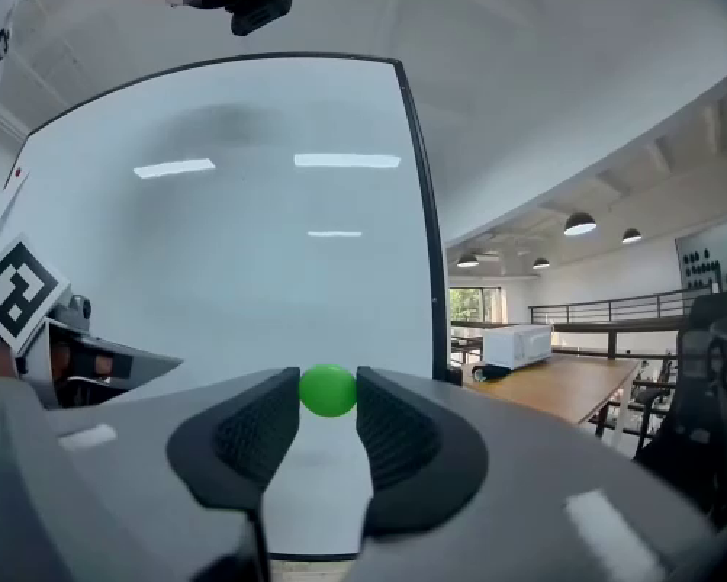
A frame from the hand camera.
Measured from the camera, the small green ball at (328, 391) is 4 inches away.
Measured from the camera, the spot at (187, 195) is 9 inches away.
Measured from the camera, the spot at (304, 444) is 10 inches away.
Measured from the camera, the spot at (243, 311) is 9 inches away.
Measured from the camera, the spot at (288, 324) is 10 inches away.
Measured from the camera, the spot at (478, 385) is 48 inches away.
